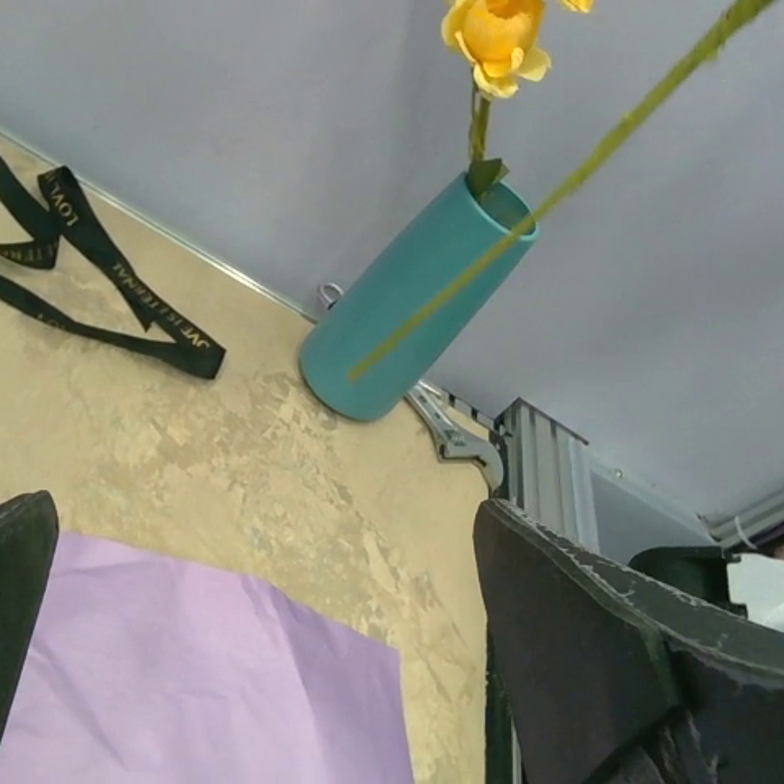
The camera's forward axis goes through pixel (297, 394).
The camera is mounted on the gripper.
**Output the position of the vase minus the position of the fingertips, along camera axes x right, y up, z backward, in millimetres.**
(118, 141, -332)

